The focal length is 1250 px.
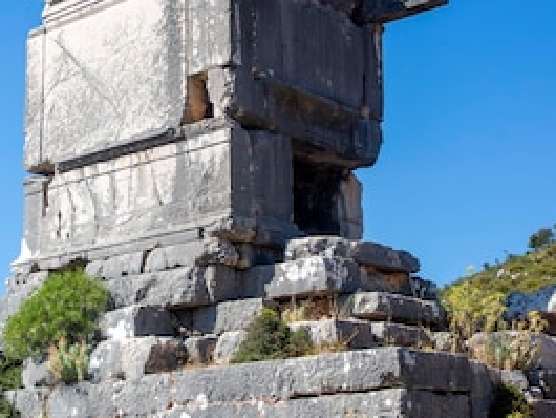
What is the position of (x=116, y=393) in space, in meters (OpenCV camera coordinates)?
(-1.22, 1.39, 9.43)

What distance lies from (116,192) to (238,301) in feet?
6.09

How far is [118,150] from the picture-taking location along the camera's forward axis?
10989 millimetres

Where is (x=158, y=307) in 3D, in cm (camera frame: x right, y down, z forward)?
(-95, 78, 992)

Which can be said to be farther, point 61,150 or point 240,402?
point 61,150

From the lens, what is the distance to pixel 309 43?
11.2 metres

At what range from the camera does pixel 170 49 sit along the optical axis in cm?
1071

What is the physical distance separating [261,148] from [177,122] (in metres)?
0.75

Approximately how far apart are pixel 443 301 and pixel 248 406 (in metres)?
2.60

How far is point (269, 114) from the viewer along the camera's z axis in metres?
10.6

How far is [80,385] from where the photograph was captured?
9.69 meters

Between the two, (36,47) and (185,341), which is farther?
(36,47)

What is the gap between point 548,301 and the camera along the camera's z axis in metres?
10.3

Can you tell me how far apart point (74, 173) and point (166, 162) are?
1.23 m

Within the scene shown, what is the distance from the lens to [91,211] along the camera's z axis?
11150 millimetres

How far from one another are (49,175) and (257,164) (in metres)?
2.50

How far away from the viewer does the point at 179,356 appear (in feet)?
31.2

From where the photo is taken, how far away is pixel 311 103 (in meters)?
11.1

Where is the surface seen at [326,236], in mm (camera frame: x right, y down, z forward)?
(413, 232, 10805)

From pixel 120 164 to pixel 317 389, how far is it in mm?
3587

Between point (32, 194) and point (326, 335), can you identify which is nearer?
point (326, 335)
